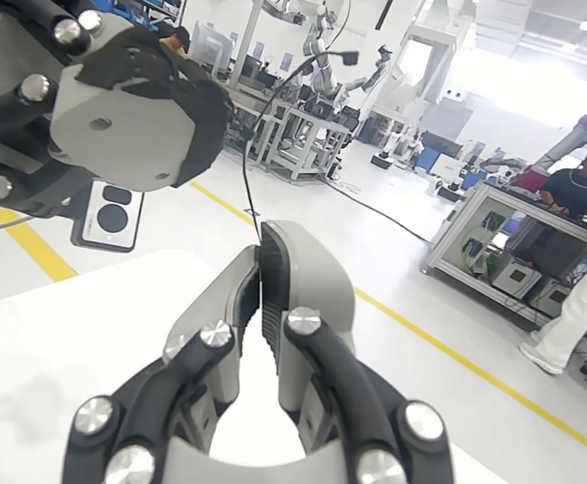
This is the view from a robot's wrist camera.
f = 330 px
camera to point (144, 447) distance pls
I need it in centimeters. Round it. From where the picture was taken, point (144, 447) is about 6 centimeters away.
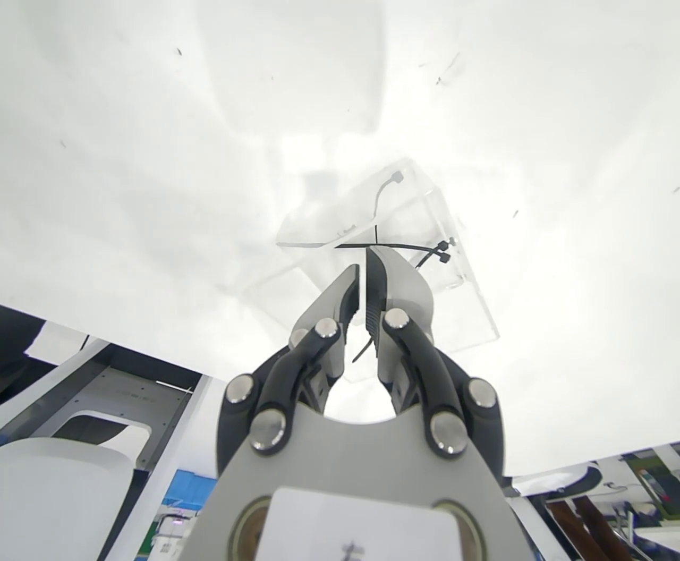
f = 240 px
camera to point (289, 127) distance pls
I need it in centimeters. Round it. From where the picture was taken, point (289, 127) is about 10 centimeters away.
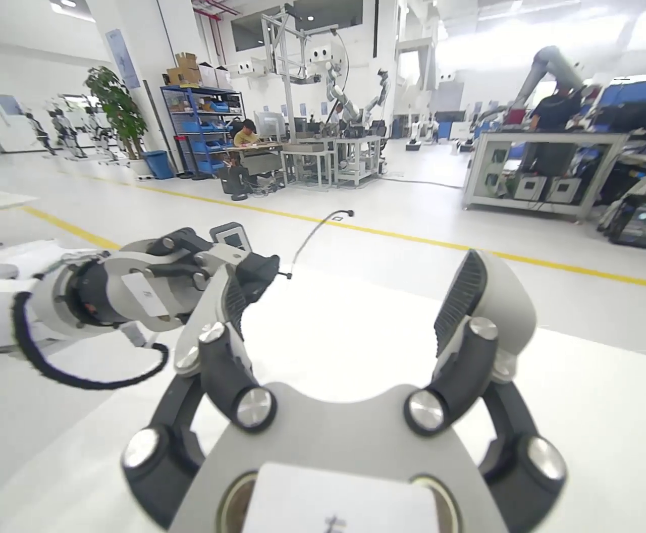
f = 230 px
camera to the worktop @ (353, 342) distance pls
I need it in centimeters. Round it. From where the picture was taken, the worktop @ (353, 342) is about 46 centimeters away.
